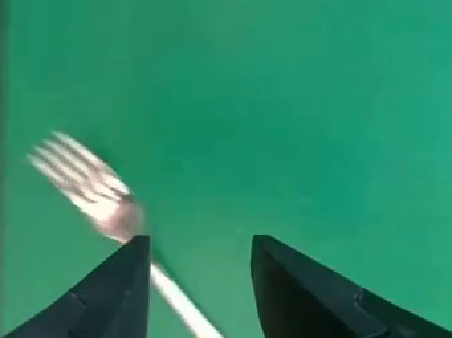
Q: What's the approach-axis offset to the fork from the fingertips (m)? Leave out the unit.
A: 0.092
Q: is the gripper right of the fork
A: Yes.
